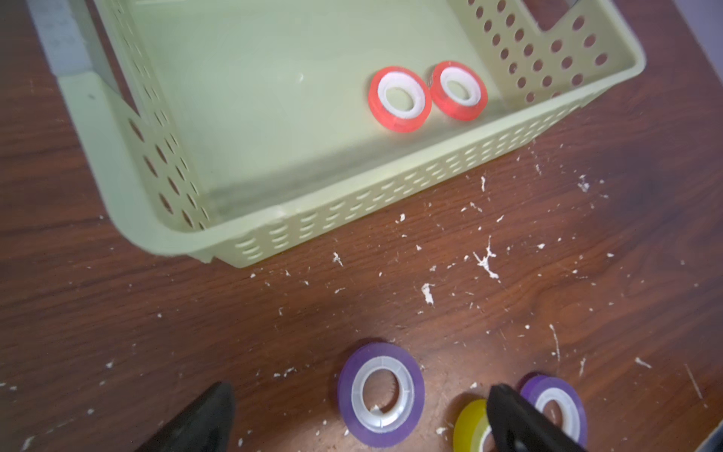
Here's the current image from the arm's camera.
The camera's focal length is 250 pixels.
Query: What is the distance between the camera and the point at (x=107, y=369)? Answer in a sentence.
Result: In camera coordinates, the point at (x=107, y=369) has a depth of 128 mm.
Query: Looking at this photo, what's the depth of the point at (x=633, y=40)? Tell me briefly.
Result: The depth of the point at (x=633, y=40) is 171 mm.
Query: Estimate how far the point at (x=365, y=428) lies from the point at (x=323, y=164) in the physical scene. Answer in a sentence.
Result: The actual distance between the point at (x=323, y=164) and the point at (x=365, y=428) is close to 161 mm.
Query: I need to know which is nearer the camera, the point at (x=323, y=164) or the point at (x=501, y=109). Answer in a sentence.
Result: Of the point at (x=323, y=164) and the point at (x=501, y=109), the shallower in depth is the point at (x=323, y=164).
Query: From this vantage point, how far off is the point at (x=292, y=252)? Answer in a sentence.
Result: By my estimate, the point at (x=292, y=252) is 165 mm from the camera.
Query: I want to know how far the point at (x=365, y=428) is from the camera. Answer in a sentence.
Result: From where the picture was taken, the point at (x=365, y=428) is about 148 mm away.
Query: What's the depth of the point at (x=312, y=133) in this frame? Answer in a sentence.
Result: The estimated depth of the point at (x=312, y=133) from the camera is 187 mm.
